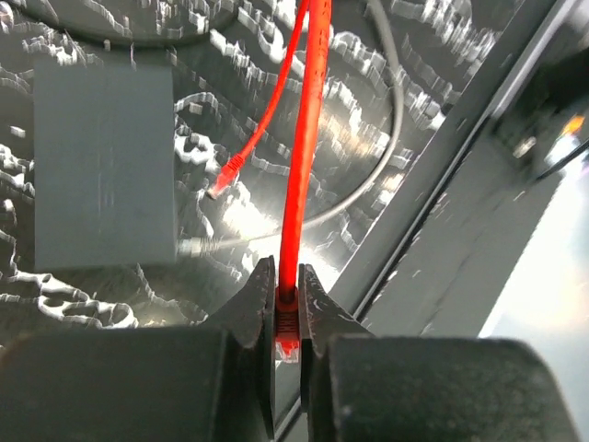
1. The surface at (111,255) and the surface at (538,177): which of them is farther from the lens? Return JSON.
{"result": "surface at (538,177)"}
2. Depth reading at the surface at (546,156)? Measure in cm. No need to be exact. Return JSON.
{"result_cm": 40}
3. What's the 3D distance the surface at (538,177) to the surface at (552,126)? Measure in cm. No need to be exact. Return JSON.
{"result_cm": 6}
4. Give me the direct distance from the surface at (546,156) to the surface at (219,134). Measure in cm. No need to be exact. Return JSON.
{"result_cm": 36}
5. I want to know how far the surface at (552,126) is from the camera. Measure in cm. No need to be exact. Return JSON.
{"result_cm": 41}
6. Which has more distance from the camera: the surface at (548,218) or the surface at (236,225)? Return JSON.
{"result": "surface at (548,218)"}
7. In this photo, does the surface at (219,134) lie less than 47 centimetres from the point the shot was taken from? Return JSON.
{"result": true}
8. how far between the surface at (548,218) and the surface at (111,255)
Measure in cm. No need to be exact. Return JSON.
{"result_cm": 45}
